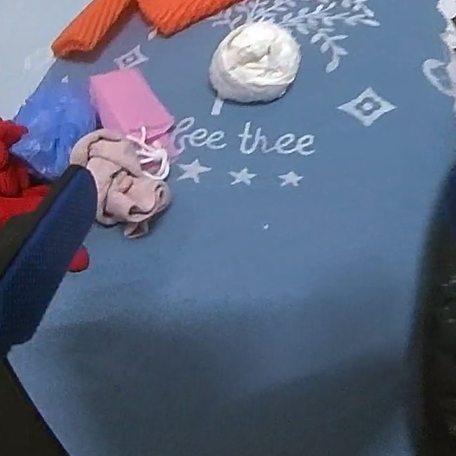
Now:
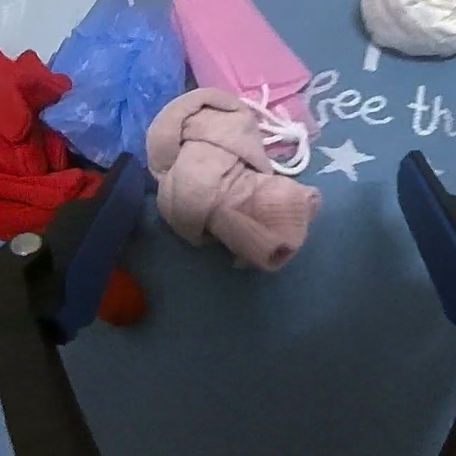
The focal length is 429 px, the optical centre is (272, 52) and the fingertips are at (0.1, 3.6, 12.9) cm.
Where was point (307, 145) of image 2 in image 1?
[167, 162]
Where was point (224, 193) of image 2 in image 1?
[112, 187]
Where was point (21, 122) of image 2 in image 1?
[2, 155]
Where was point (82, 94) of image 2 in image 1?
[33, 135]
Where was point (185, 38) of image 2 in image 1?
[97, 101]
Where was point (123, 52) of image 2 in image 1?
[56, 111]
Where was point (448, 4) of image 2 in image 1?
[260, 66]
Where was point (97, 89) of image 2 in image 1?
[42, 132]
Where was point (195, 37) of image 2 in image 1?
[103, 100]
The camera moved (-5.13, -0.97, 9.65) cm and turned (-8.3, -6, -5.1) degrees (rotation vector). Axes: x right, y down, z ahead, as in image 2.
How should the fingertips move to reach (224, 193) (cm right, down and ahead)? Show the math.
Same point in image 1: (112, 187)
Lens distortion: too large to triangulate
Estimated depth: about 11.7 cm
Right of the camera: about -1.4 cm
Down from the camera: about 4.0 cm
Offset = (right, down, depth) - fingertips = (-1.4, 4.0, 11.7) - (0.1, 3.6, 12.9) = (-1.5, 0.4, -1.2) cm
Between the fingers? yes
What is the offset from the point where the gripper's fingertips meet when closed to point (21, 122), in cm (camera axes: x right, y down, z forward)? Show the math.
Same point in image 1: (2, 155)
Lens distortion: too large to triangulate
Estimated depth: about 12.6 cm
Right of the camera: about -8.5 cm
Down from the camera: about 2.4 cm
Offset = (right, down, depth) - fingertips = (-8.5, 2.4, 12.6) - (0.1, 3.6, 12.9) = (-8.6, -1.2, -0.3) cm
Between the fingers? no
